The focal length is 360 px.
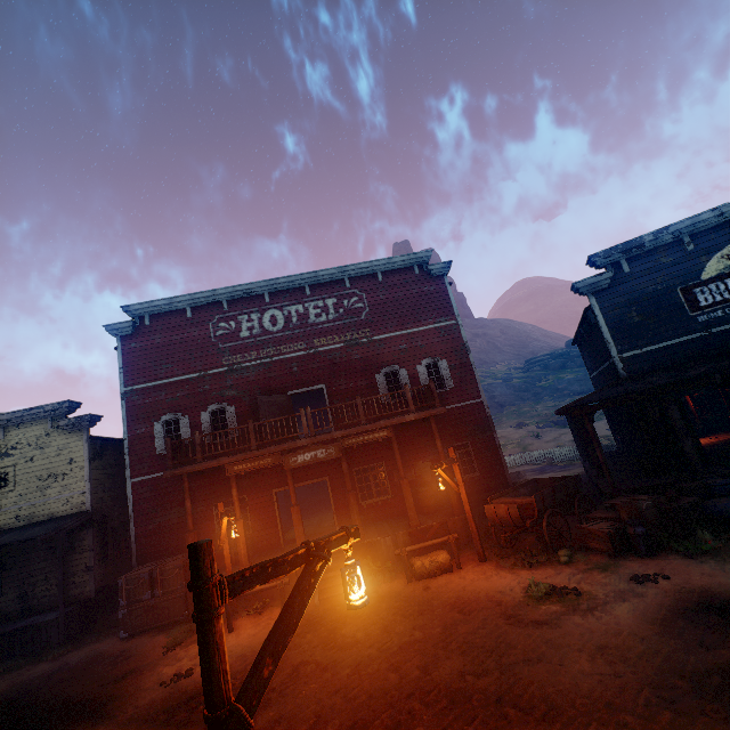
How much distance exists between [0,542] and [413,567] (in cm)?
1423

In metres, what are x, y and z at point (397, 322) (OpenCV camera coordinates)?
(1.59, -2.09, 17.86)

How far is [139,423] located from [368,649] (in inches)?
531

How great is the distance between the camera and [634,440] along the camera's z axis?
48.1ft

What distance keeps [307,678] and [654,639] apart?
601 cm

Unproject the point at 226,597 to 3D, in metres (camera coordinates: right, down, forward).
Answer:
(-1.07, 1.78, 2.81)

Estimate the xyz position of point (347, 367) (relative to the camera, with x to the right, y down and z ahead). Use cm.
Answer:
(-83, 13, 1711)

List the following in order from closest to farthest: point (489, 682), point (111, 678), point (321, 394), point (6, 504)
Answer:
point (489, 682) < point (111, 678) < point (6, 504) < point (321, 394)

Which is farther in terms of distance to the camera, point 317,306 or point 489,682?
point 317,306

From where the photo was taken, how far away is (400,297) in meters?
18.2

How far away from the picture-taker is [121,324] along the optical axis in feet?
55.0

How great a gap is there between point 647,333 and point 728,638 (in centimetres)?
1025

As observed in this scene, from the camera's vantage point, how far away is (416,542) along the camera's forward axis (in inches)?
508

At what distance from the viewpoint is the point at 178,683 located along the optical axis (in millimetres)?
7949

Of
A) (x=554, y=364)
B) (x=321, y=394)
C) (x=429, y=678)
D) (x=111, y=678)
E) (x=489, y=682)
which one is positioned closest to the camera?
(x=489, y=682)

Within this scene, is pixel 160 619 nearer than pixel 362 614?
No

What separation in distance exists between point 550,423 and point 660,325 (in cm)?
2943

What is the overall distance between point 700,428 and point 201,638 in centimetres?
2313

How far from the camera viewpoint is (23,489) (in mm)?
14977

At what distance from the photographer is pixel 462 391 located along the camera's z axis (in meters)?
17.1

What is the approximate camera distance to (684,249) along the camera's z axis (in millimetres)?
12727

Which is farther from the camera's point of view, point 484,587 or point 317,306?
point 317,306

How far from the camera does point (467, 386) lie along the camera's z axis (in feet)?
56.4
